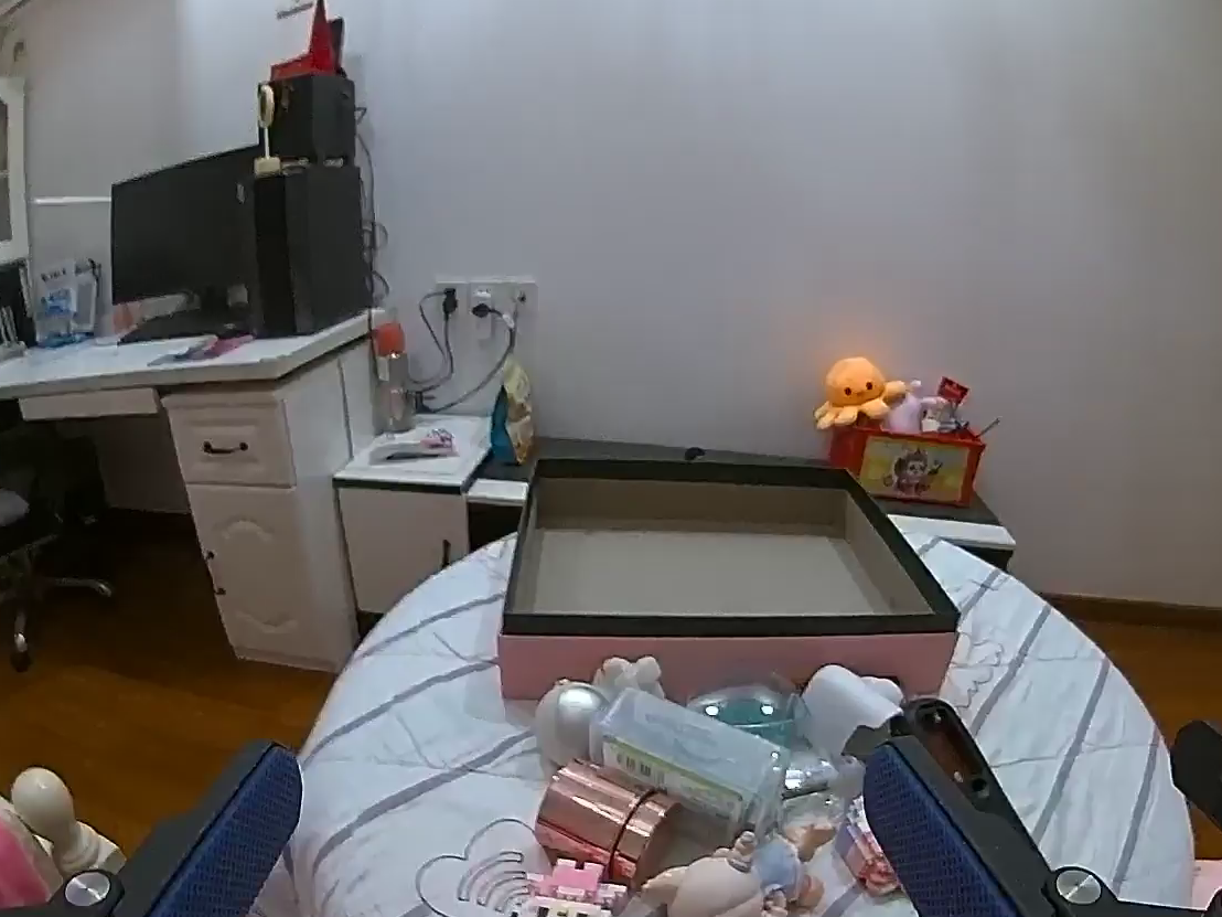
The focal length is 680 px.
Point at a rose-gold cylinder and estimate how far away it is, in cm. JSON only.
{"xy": [601, 819], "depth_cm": 27.4}
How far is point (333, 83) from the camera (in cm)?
116.9
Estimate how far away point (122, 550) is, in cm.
194.6
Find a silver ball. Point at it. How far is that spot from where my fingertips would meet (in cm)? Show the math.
Where the fingertips would meet: pixel (574, 723), depth ≈ 13.1 cm
Silver ball: pixel (570, 708), depth ≈ 33.6 cm
Forward = object depth - fingertip depth = 33.6 - 13.1 = 20.5 cm
Right of the fingertips ≈ -0.2 cm
Down from the fingertips ≈ 4.7 cm
Straight-line distance = √(forward² + right² + down²) = √(20.5² + (-0.2)² + 4.7²) = 21.0 cm
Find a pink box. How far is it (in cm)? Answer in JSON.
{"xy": [724, 569], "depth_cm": 52.4}
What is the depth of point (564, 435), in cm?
168.1
